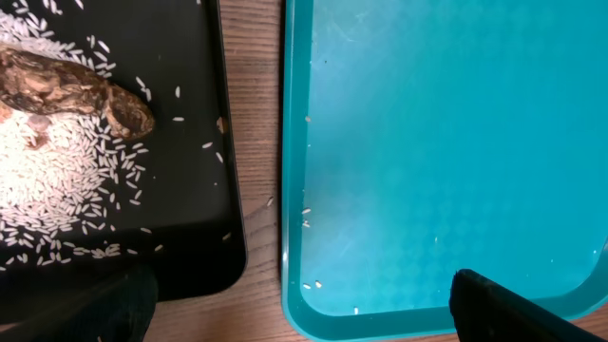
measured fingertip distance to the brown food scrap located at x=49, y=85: 5.9 inches.
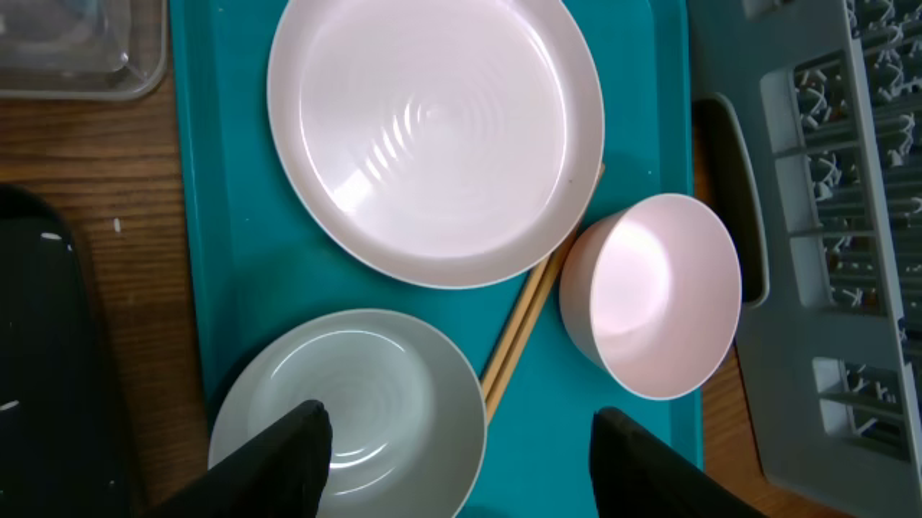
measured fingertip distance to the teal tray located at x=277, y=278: 6.5 inches.
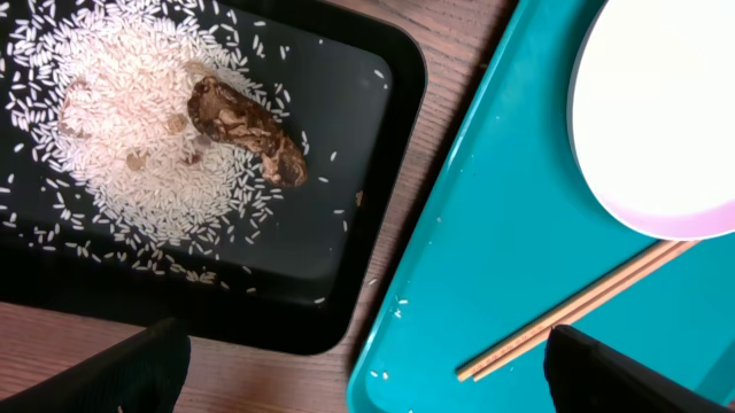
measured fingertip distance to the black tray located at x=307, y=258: 6.0 inches.
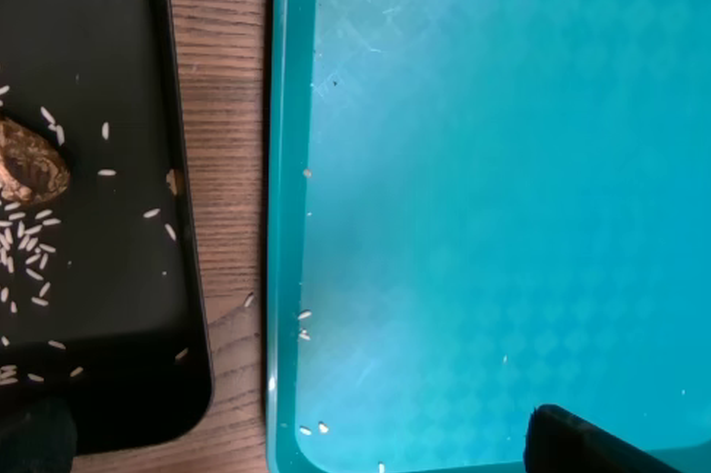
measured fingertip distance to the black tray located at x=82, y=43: 5.9 inches.
